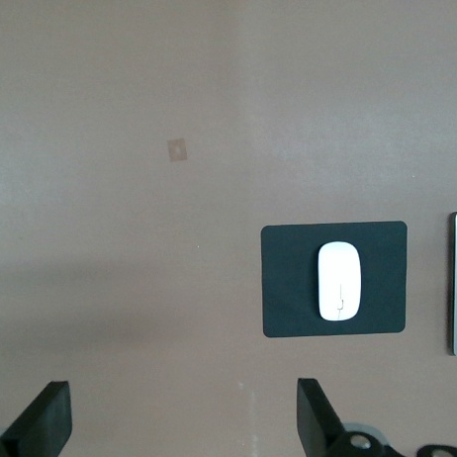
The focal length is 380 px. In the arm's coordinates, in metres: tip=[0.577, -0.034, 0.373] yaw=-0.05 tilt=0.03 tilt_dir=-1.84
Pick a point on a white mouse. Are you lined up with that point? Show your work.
White mouse: at (339, 262)
Going straight down, the gripper lands at: (204, 255)
Error right in the picture ≈ 0.188 m
Error up in the picture ≈ -0.013 m
Picture right, in the arm's axes = (cos(yaw), sin(yaw)) = (cos(-0.05), sin(-0.05)) = (0.999, -0.050)
Picture up, in the arm's axes = (-sin(yaw), cos(yaw)) = (0.050, 0.999)
Move = error right × picture right + error up × picture up = 0.188 × (0.999, -0.050) + (-0.013) × (0.050, 0.999) = (0.187, -0.022) m
Goal = tip + move = (0.577, -0.034) + (0.187, -0.022) = (0.764, -0.056) m
Length of the move = √(0.187² + (-0.022)²) = 0.188 m
Lined up (within 0.02 m)? 0.188 ≥ 0.02, so no
